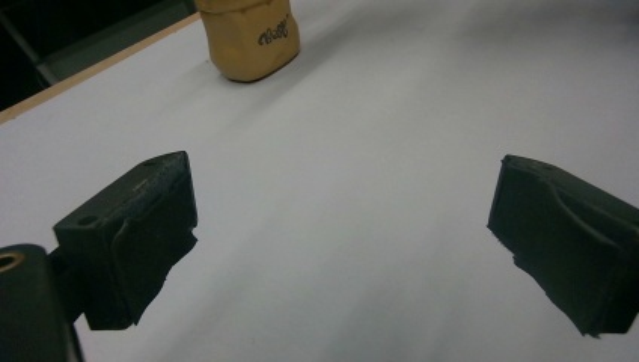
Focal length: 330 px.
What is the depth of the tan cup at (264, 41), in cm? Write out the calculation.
Physical size ~ 8.0 cm
Edges: (208, 41), (299, 41)
Size in the image = 299 - 208 = 91 px
Depth = focal length * physical size / size in the image = 330 * 8.0 / 91 = 29.0 cm
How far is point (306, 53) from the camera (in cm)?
31.5
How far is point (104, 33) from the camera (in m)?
1.458
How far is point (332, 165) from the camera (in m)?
0.202
